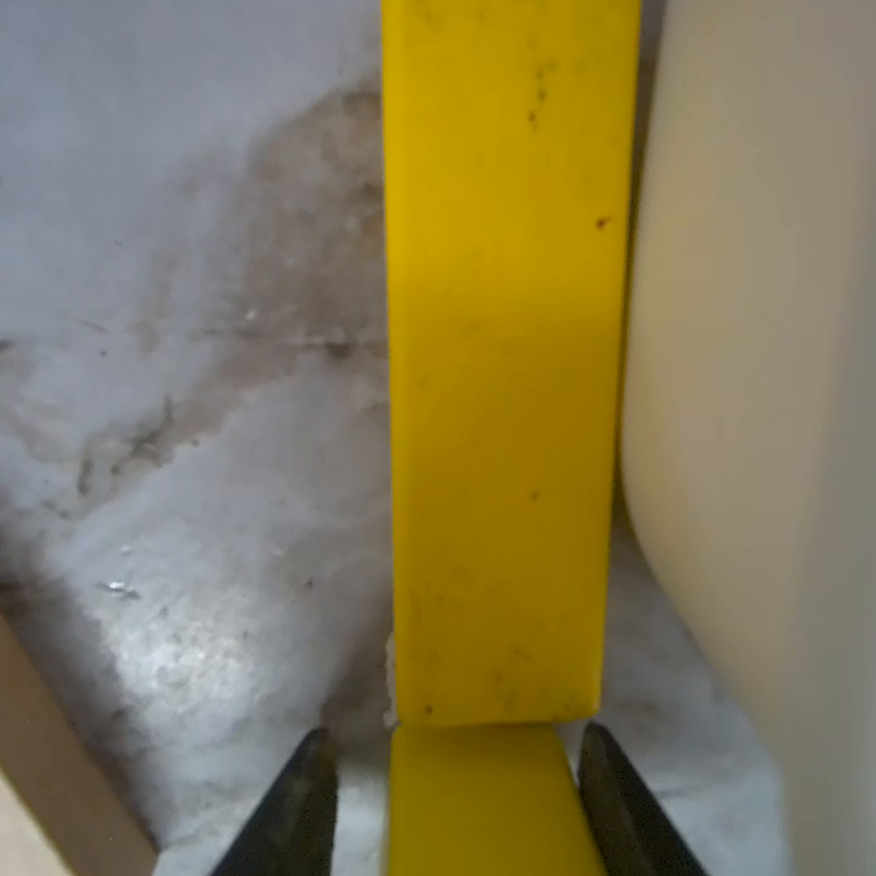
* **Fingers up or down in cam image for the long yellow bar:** up
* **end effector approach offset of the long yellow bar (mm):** 5
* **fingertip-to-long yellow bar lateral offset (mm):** 5 to the right
